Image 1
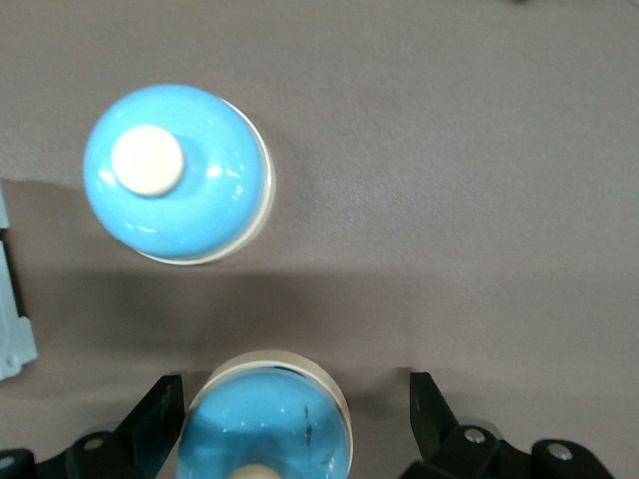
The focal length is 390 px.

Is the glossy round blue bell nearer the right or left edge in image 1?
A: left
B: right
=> A
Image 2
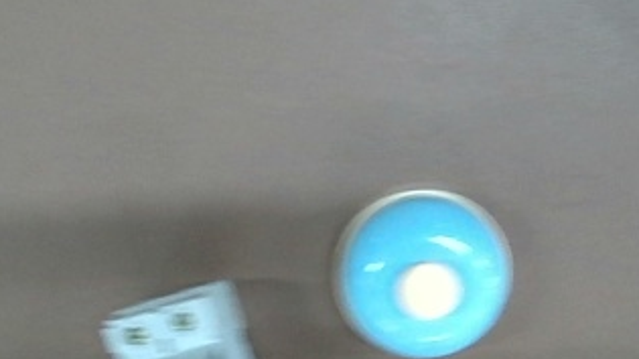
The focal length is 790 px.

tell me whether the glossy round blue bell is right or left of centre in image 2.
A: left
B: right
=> B
